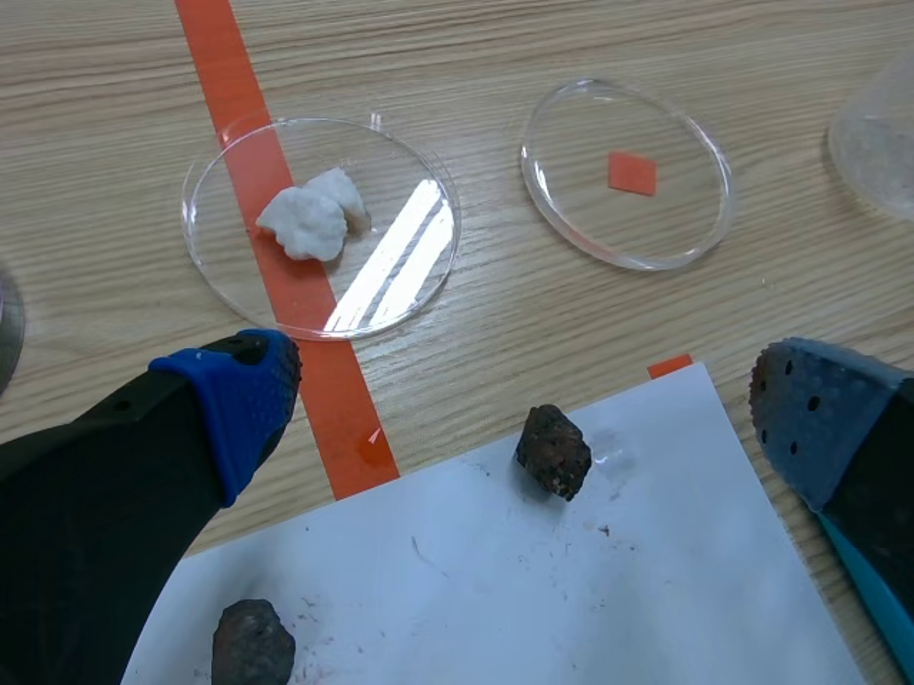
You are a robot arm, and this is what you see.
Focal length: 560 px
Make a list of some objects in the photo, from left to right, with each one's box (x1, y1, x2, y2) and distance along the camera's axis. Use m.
white paper sheet: [123, 365, 864, 685]; 0.177 m
clear petri dish: [183, 117, 460, 340]; 0.194 m
dark brown rock: [211, 599, 296, 685]; 0.132 m
white cotton ball: [256, 187, 347, 261]; 0.179 m
white cotton ball: [304, 167, 371, 230]; 0.188 m
dark brown rock: [516, 405, 591, 501]; 0.166 m
clear petri dish: [521, 78, 735, 271]; 0.235 m
clear plastic cup: [828, 47, 914, 220]; 0.261 m

